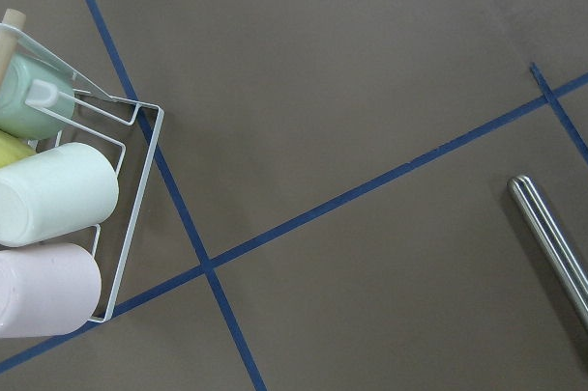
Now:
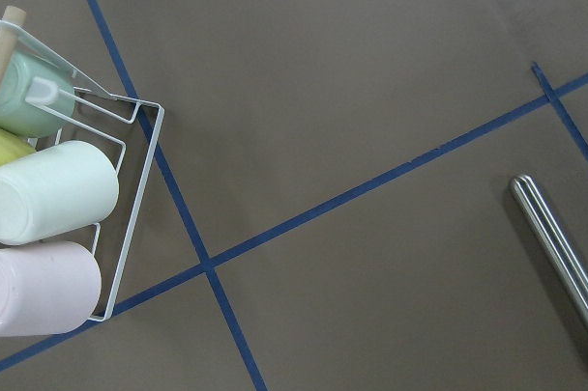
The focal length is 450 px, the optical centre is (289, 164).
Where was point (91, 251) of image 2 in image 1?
[91, 253]
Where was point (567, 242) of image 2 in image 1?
[566, 244]
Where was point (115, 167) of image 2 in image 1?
[115, 169]
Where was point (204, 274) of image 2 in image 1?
[204, 275]
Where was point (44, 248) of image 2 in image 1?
[45, 250]
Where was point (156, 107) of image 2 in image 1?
[155, 109]
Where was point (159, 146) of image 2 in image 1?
[158, 147]
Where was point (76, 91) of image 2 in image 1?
[76, 93]
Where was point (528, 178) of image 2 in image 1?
[527, 178]
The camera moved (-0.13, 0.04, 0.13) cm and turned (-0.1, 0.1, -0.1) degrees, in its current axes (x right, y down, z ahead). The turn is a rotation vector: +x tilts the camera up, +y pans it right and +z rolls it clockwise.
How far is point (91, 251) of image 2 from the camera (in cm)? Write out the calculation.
Match in image 1: (91, 253)
Lens distortion: small
With the camera's turn undone = (91, 253) rotated by (0.1, -0.1, 0.1) degrees = (90, 252)
Shift in x = 90 - 91 = -1 px, too small to triangulate
Estimated depth ≈ 46.4 cm
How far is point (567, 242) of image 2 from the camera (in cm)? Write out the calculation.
Match in image 1: (566, 244)
Lens distortion: small
With the camera's turn undone = (566, 244) rotated by (0.1, -0.1, 0.1) degrees = (565, 244)
Shift in x = 565 - 567 = -2 px, too small to triangulate
Estimated depth ≈ 42.9 cm
